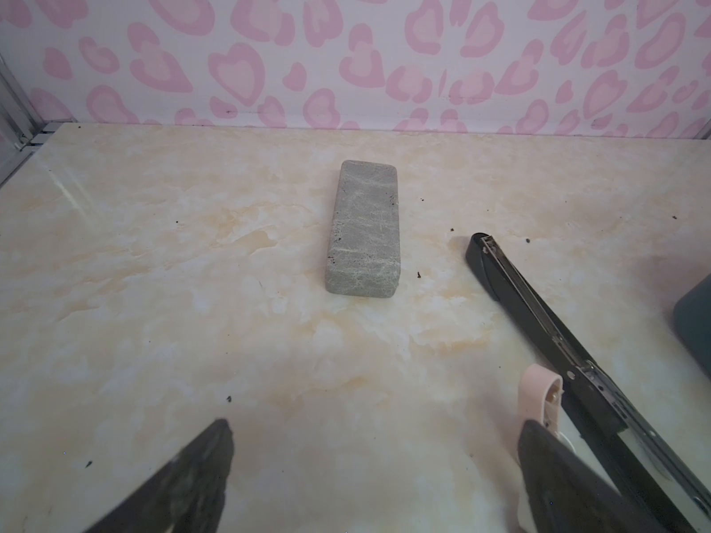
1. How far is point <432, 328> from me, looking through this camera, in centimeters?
26.2
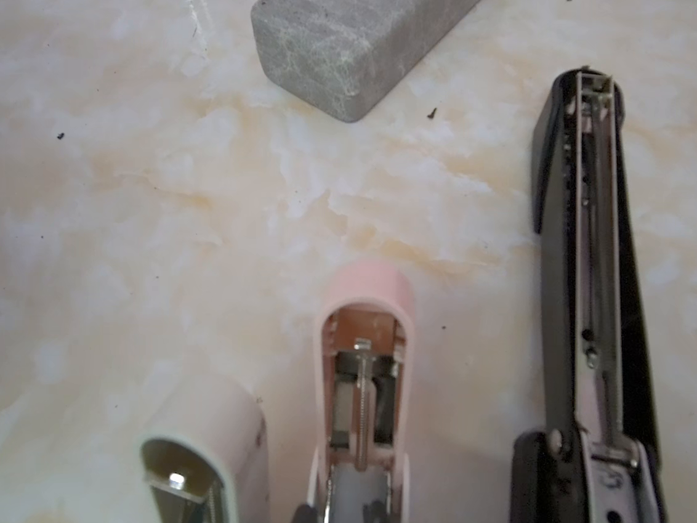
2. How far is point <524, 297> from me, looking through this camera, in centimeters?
15.9
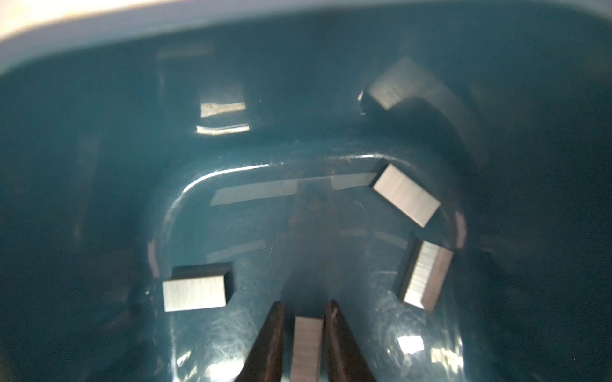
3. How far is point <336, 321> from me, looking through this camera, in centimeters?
7.7
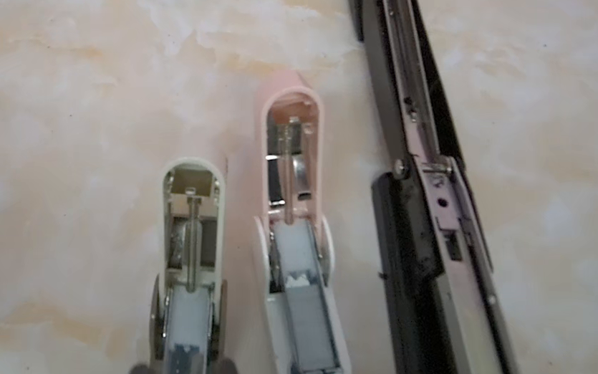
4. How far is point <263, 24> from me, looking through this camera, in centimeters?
26.3
